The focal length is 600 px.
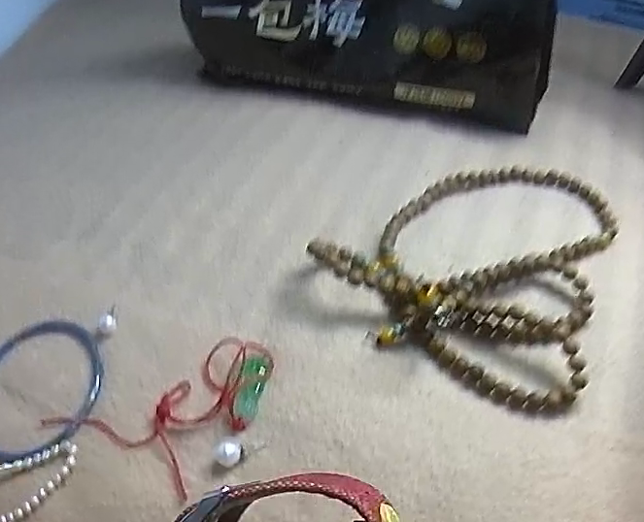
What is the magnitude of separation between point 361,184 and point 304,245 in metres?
0.05

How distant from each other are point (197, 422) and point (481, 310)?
118 mm

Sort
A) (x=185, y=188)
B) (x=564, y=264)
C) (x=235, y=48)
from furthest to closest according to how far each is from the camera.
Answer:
(x=235, y=48) → (x=185, y=188) → (x=564, y=264)

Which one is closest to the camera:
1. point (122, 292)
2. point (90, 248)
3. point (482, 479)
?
point (482, 479)

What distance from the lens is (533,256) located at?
0.25 m

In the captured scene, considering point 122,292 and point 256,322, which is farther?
point 122,292

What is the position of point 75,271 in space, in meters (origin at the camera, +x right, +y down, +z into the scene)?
(-0.125, 0.001, 0.285)

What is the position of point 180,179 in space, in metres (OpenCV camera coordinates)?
(-0.079, -0.047, 0.327)

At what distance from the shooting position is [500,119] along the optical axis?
0.33 meters

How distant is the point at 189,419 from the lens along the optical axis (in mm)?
218

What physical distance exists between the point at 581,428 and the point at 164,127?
30.0 centimetres

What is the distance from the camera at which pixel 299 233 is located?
0.28 m

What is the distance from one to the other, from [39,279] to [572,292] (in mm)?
257

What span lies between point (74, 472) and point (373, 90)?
0.27m

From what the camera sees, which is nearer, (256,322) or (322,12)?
(256,322)

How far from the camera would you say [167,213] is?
30.7 centimetres

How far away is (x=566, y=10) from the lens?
512mm

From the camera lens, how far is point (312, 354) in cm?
23.3

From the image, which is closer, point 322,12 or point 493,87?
point 493,87

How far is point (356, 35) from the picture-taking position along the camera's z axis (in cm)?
34.2

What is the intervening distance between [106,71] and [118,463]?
34.8 centimetres

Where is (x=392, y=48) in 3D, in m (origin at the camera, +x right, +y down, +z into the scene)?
(0.038, -0.127, 0.335)

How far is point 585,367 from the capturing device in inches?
8.46
